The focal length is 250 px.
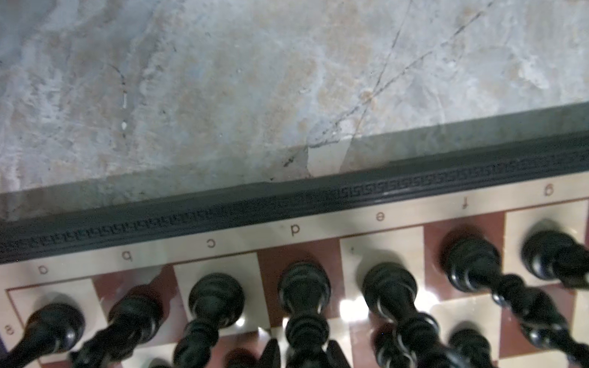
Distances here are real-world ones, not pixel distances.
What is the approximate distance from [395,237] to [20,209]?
0.15 m

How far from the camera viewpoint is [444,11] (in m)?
0.10

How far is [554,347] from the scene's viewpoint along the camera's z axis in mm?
88

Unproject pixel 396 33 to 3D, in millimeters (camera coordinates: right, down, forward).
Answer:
(38, -51, 96)

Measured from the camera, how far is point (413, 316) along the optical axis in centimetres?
6.8

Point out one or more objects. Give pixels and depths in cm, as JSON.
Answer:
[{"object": "tall glossy black plastic chessman", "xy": [305, 317], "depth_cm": 6.8}, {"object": "brown-and-cream checked chessboard", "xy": [336, 223], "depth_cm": 9.1}]

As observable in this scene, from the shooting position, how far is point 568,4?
0.10 m

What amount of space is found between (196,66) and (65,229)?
7.2cm

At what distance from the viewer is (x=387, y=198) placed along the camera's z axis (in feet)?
0.29

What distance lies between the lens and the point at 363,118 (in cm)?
10.1

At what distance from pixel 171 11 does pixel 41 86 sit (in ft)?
0.18

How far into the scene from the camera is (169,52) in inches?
3.83

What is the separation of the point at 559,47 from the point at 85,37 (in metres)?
0.17

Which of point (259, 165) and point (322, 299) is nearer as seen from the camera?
point (322, 299)

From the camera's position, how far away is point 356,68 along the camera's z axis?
0.10 m

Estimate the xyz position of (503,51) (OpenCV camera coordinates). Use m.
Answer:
(0.079, -0.046, 0.097)
